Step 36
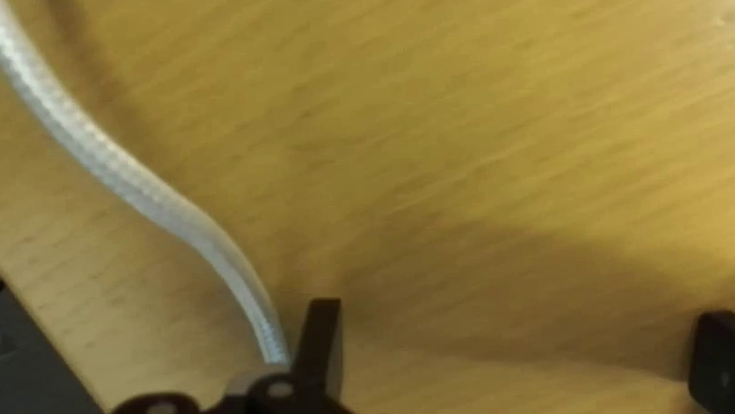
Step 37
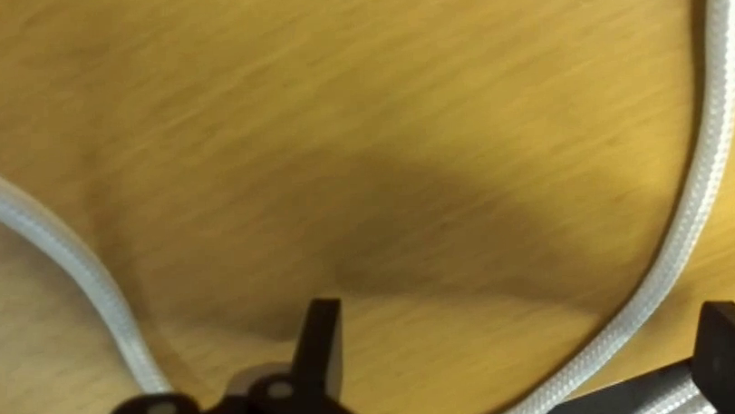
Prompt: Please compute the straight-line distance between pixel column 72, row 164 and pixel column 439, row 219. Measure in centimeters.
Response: 7.9 cm.

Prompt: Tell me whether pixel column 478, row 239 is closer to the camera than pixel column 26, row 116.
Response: No.

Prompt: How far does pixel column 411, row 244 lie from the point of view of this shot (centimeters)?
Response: 15.8 cm.

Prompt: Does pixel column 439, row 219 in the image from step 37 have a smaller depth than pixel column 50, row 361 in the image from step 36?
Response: Yes.

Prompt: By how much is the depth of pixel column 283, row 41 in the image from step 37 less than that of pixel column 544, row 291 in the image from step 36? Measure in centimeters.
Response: 2.4 cm.

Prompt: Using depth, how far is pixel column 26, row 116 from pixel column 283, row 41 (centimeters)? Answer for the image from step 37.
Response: 5.3 cm.

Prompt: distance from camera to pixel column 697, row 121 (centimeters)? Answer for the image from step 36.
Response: 13.2 cm.

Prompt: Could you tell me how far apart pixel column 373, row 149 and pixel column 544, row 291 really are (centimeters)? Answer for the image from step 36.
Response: 5.2 cm.

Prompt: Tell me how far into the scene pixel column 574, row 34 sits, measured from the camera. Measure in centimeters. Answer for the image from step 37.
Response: 13.1 cm.

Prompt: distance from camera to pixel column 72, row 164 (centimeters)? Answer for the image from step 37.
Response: 14.0 cm.

